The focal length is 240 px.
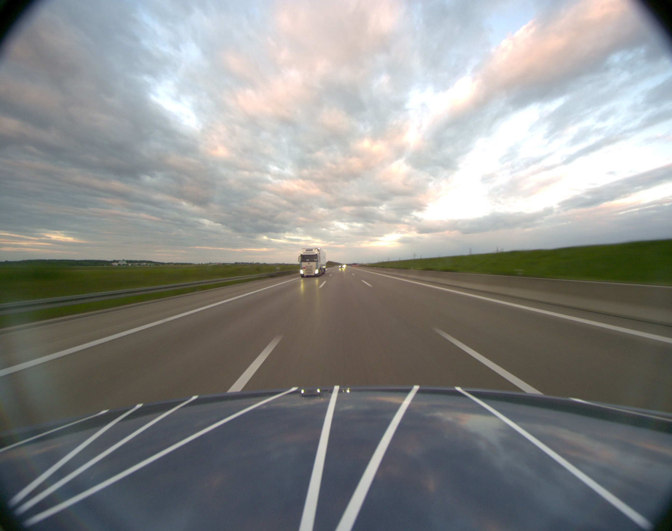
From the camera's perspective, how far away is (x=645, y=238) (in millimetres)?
26265

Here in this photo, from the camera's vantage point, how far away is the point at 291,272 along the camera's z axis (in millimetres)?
44444

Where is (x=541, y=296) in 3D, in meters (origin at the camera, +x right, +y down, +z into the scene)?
(7.16, 0.99, 8.26)

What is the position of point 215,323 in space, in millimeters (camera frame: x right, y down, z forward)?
(-3649, 1667, 7070)

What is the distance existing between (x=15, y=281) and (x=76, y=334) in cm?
606

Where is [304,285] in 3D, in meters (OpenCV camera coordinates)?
(-2.65, 1.43, 19.02)

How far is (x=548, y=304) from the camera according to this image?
7840 mm

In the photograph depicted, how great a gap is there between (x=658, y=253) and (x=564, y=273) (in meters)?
7.44

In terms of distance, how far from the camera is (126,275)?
13552mm

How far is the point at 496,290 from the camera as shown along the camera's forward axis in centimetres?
1057

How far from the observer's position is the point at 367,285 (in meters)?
17.7

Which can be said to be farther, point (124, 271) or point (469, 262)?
point (469, 262)

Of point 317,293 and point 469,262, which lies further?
point 469,262

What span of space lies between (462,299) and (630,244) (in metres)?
33.0

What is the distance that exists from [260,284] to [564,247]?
145 ft

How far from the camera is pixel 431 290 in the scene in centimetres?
1347

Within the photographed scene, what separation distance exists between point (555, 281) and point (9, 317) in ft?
56.9

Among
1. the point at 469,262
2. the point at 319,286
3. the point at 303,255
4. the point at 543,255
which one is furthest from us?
the point at 469,262

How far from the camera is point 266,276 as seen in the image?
27787 mm

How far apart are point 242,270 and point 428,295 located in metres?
23.9

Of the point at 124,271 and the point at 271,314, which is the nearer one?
the point at 271,314

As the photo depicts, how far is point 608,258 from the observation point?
27.1m

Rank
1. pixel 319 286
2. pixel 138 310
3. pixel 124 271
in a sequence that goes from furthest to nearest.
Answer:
pixel 319 286, pixel 124 271, pixel 138 310
